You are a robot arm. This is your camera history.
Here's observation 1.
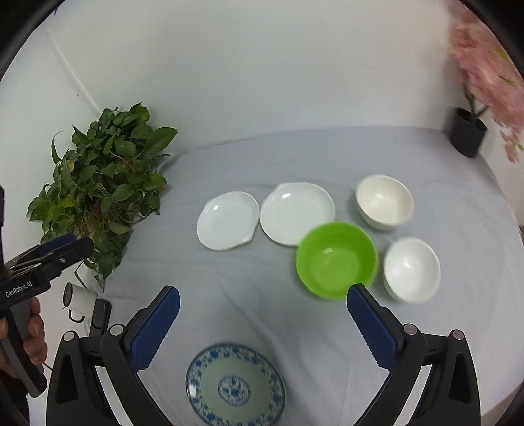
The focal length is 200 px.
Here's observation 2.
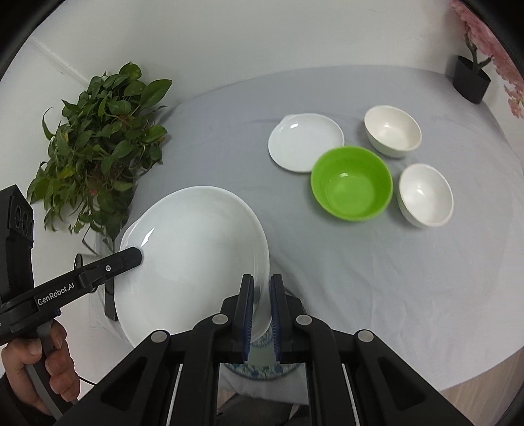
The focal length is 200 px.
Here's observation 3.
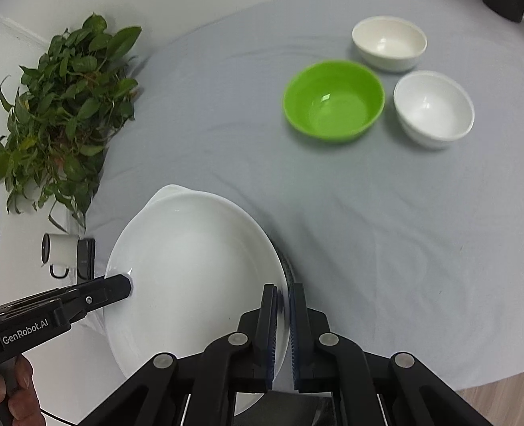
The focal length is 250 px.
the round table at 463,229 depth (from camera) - 22.6 cm
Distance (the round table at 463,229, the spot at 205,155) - 41.5 cm
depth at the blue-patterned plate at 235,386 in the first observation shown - 25.1 cm
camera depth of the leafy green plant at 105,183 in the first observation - 45.3 cm
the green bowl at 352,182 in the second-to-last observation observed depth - 31.8 cm
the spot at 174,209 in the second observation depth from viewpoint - 17.3 cm
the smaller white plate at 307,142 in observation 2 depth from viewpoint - 37.0 cm
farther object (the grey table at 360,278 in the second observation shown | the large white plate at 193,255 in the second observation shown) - the grey table
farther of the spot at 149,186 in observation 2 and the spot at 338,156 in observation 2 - the spot at 149,186 in observation 2
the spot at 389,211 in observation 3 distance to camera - 27.4 cm
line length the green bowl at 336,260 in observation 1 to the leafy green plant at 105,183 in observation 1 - 62.9 cm
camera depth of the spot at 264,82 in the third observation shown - 40.7 cm
